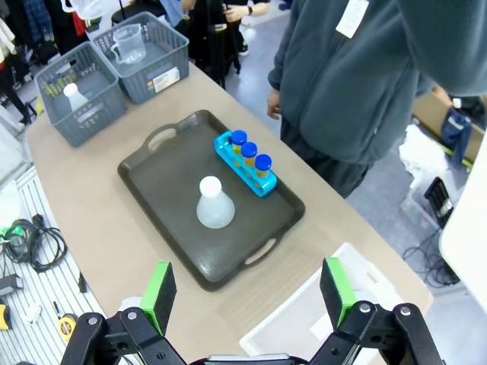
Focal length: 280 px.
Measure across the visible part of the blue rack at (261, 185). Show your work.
Real size ≈ 17.7 cm
Opposite edges: (218, 136), (271, 189)
Size in pixels = √((271 − 218)² + (189 − 136)²) = 75 px
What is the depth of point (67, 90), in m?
0.607
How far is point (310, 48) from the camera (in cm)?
57.1
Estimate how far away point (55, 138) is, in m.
0.711
